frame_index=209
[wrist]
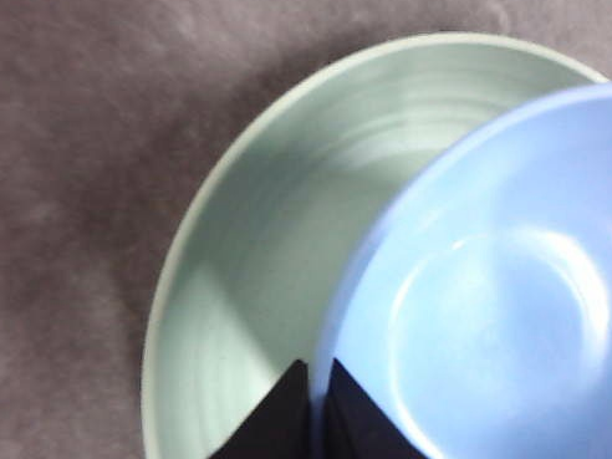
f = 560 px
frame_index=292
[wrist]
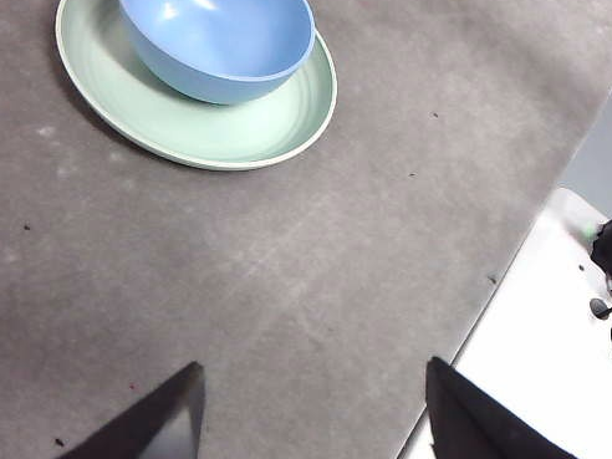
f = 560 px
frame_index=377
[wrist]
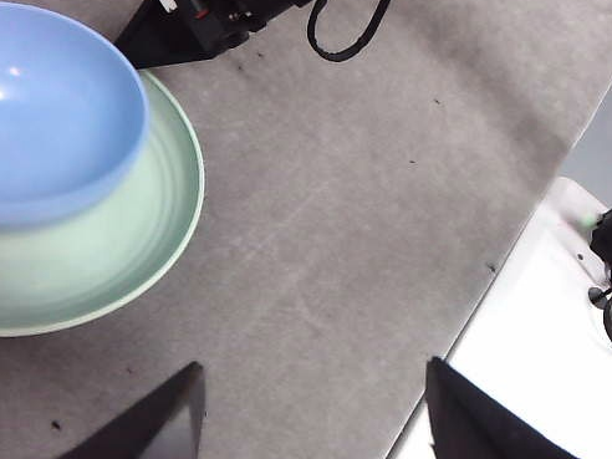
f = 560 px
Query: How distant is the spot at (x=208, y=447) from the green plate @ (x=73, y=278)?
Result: Approx. 11.5 centimetres
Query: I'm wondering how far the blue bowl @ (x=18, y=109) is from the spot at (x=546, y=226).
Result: Approx. 40.9 centimetres
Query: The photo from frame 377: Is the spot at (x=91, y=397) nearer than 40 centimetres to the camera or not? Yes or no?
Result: Yes
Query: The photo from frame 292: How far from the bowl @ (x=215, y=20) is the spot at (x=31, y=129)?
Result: Approx. 17.1 centimetres
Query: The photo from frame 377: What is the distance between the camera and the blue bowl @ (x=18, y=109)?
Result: Approx. 30.9 centimetres
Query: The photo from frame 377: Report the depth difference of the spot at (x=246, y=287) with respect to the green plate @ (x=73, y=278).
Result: Approx. 5.7 centimetres
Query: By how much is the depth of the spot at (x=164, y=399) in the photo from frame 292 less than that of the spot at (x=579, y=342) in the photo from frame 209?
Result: 6.5 centimetres
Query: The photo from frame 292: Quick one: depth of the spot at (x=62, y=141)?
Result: Approx. 36.3 centimetres
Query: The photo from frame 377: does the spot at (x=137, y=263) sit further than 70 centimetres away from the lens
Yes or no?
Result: No
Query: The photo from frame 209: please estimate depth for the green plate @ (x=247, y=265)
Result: Approx. 16.9 centimetres
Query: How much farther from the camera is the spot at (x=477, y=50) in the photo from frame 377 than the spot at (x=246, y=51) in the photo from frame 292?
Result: 12.3 centimetres
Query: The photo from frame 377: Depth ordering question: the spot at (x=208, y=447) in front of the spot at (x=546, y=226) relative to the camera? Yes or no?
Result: Yes
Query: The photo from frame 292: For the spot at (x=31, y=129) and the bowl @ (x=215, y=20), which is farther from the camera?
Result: The bowl @ (x=215, y=20)
